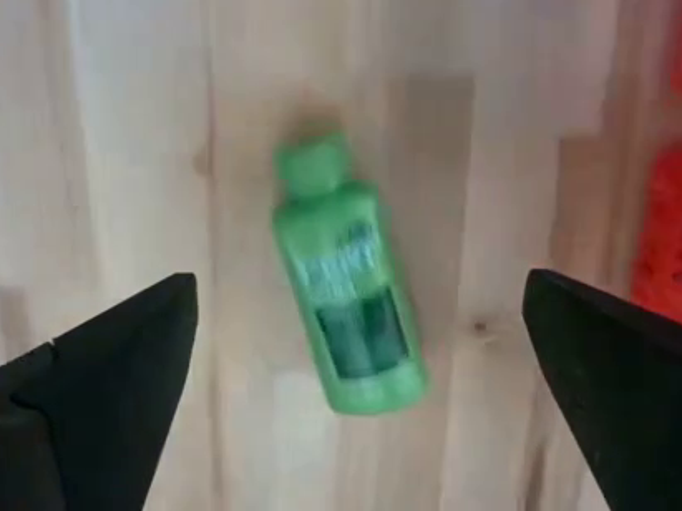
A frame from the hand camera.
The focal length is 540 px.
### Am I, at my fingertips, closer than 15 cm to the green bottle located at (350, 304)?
Yes

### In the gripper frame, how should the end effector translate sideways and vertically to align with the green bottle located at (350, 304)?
0.2 cm to the left, then 3.3 cm down

